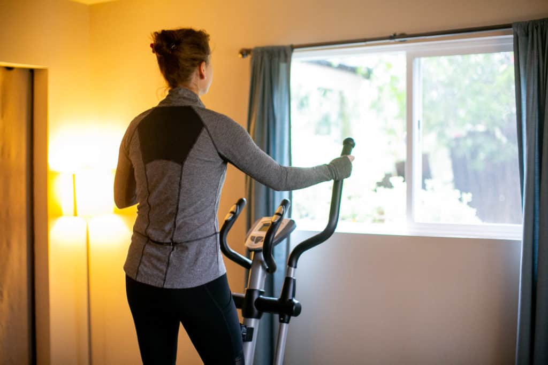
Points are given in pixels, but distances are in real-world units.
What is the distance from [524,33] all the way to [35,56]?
2934 millimetres

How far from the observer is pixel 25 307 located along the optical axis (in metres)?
3.54

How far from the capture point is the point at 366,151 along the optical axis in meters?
3.19

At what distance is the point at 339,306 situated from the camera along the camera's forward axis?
3.06 meters

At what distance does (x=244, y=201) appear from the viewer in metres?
2.27

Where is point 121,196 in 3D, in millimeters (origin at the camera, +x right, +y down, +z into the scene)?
(-535, 51, 1814)

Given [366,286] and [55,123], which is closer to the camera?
[366,286]

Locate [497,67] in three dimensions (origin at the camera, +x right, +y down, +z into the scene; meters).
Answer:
(1.23, -0.63, 2.84)

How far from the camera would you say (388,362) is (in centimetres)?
295

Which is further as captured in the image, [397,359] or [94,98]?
[94,98]

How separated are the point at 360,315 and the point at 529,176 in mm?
1199

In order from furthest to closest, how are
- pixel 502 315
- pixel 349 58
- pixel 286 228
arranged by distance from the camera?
pixel 349 58 > pixel 502 315 > pixel 286 228

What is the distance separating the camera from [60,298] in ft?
11.7

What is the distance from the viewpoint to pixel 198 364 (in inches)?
139

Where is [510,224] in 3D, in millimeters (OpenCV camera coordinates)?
(1294, 229, 2836)

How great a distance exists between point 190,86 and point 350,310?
189cm

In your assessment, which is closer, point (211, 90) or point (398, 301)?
point (398, 301)

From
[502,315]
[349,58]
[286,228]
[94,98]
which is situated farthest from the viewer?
[94,98]

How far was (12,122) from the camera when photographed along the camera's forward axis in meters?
3.47

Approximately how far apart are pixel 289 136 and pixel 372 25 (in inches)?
31.1

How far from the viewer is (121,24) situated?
373 centimetres

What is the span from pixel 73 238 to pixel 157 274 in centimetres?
235

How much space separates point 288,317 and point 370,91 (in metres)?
1.65
